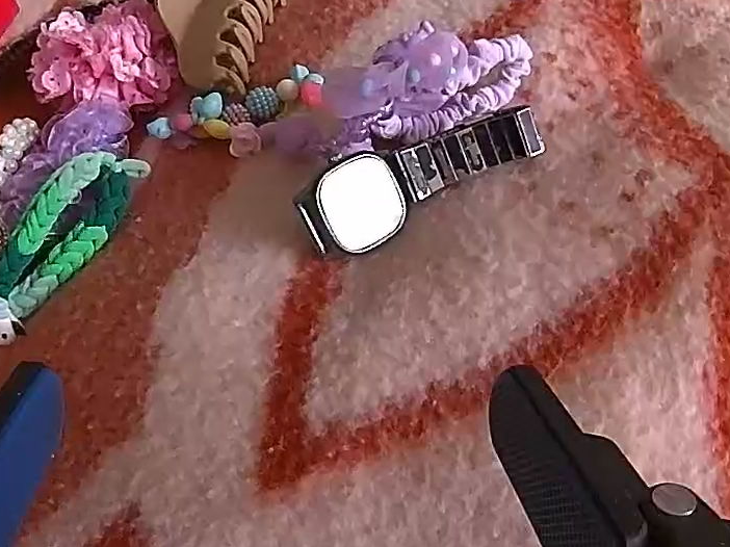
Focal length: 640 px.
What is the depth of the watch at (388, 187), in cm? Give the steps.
Actual span ≈ 8.1 cm
Opposite edges: (308, 229), (532, 114)
Span in pixels = √((532 - 308)² + (229 - 114)²) = 252 px
Depth = focal length · actual span / span in pixels = 640 · 8.1 / 252 = 20.6 cm
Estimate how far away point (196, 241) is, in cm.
22.4
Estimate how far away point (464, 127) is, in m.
0.20
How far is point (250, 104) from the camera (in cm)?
26.0
